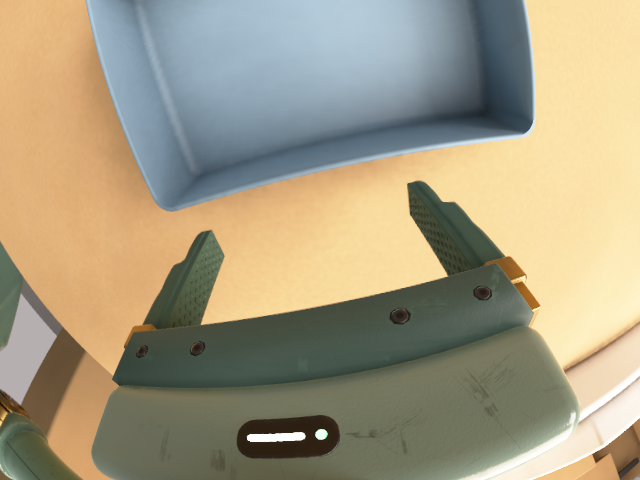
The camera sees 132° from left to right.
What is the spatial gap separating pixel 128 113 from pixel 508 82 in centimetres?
19.7

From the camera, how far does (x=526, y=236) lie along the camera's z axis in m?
0.21

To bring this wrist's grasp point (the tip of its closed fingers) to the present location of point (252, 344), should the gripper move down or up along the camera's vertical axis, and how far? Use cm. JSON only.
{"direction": "down", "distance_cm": 3.5}

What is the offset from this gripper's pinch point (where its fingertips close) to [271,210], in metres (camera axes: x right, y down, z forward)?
(-0.028, -0.010, 0.038)

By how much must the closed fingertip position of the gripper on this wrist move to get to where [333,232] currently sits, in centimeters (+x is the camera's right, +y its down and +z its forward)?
(1.5, 0.5, 4.9)

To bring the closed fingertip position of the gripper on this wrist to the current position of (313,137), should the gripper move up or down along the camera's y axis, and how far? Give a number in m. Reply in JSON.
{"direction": "up", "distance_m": 0.049}

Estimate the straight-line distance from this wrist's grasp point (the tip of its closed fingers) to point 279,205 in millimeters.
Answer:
44

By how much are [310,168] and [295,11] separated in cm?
9.2

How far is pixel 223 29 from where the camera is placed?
117mm

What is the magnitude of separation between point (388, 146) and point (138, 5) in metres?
0.17

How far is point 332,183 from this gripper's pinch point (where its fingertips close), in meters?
0.04

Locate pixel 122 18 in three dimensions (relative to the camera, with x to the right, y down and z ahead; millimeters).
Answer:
(-106, -119, 88)

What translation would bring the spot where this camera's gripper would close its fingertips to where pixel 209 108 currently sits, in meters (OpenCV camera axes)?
(-0.059, -0.067, -0.010)

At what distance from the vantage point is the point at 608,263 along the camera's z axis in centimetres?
24.1

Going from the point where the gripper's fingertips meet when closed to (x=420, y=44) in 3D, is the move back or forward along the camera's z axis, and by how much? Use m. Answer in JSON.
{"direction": "back", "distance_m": 0.028}

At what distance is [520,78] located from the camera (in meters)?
0.10

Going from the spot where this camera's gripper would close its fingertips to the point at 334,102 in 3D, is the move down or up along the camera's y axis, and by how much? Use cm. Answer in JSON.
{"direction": "up", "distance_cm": 6.7}

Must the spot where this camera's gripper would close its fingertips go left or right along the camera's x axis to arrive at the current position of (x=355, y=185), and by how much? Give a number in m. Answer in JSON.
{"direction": "right", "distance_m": 0.029}

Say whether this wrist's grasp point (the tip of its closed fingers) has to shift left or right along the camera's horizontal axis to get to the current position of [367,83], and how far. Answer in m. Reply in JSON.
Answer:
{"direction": "right", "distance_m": 0.032}

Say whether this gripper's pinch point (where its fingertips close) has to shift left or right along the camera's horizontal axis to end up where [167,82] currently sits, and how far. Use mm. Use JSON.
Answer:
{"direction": "left", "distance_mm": 85}
